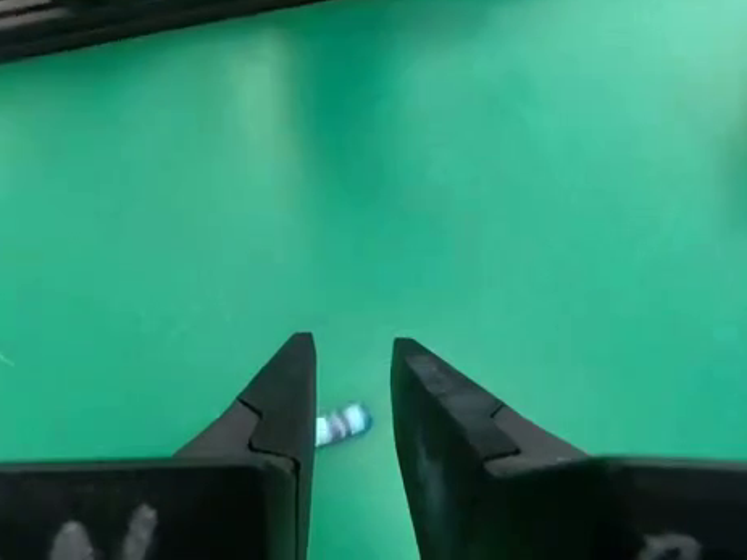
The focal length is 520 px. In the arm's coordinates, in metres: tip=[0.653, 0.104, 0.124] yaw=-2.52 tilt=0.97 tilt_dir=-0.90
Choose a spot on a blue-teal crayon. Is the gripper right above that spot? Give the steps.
Blue-teal crayon: pixel (342, 426)
Going straight down, the gripper lands at: (355, 460)
Offset right in the picture ≈ -0.003 m
Offset up in the picture ≈ 0.010 m
Picture right, in the arm's axes = (cos(yaw), sin(yaw)) = (cos(-2.52), sin(-2.52)) = (-0.813, -0.582)
Picture up, in the arm's axes = (-sin(yaw), cos(yaw)) = (0.582, -0.813)
Move = offset right × picture right + offset up × picture up = -0.003 × (-0.813, -0.582) + 0.010 × (0.582, -0.813) = (0.008, -0.006) m
Target = tip + move = (0.653, 0.104) + (0.008, -0.006) = (0.661, 0.098) m
Distance to move = √(0.008² + (-0.006)²) = 0.010 m
Lined up (within 0.02 m)? 0.010 < 0.02, so yes
